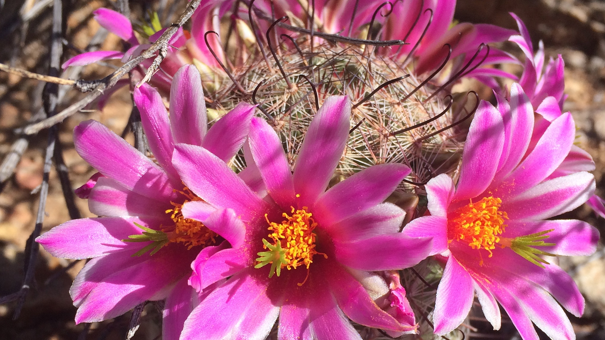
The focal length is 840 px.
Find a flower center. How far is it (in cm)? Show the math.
Position in the image: (175, 230)
Edge pixels: (123, 240), (202, 223)
Span in pixels = sqrt((202 - 123)^2 + (240 - 223)^2) = 81 px
Physical span: about 1.1 cm
Depth = focal length * physical span / span in pixels = 840 * 1.1 / 81 = 11.4 cm
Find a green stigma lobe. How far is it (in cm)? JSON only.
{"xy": [532, 246], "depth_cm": 11.8}
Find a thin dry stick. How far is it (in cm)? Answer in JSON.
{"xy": [122, 70], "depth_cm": 11.0}
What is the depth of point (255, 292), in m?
0.110
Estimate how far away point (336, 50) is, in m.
0.134
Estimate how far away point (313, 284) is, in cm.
11.3
